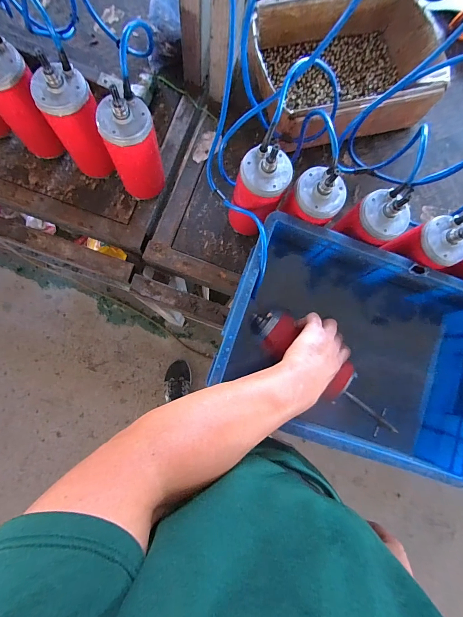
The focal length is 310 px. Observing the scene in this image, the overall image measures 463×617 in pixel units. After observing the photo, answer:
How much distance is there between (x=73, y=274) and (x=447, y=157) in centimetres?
130.6

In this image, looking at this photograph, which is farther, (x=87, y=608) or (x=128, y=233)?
(x=128, y=233)

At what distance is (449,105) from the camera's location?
0.69 meters

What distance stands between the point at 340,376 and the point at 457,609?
156.0cm

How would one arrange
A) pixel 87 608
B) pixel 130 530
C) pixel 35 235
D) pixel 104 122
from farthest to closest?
pixel 35 235
pixel 104 122
pixel 130 530
pixel 87 608

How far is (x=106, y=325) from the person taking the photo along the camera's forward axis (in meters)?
1.32

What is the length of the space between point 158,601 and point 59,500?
0.09 m

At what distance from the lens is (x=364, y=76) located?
647 millimetres

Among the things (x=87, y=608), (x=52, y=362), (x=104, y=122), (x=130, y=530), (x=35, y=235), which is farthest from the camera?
(x=52, y=362)

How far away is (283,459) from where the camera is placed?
0.42 m

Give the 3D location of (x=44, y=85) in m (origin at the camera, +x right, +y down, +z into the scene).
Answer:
(-0.252, -0.300, 0.421)

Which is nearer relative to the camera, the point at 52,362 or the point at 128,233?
the point at 128,233

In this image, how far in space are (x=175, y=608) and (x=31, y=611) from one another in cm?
7.3

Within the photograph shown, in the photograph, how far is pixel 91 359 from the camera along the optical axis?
1.30 m

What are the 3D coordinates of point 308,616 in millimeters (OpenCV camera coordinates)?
(47, 190, 193)

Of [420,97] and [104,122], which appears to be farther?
[420,97]

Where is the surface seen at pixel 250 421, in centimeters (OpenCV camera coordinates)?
(1.9, 11.6, 31.9)

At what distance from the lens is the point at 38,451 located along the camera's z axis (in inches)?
48.53

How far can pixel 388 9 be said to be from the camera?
61.8 centimetres

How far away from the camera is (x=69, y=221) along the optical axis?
0.57 m

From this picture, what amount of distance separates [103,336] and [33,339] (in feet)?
0.90

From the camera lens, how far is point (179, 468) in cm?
25.3

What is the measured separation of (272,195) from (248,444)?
0.33 meters
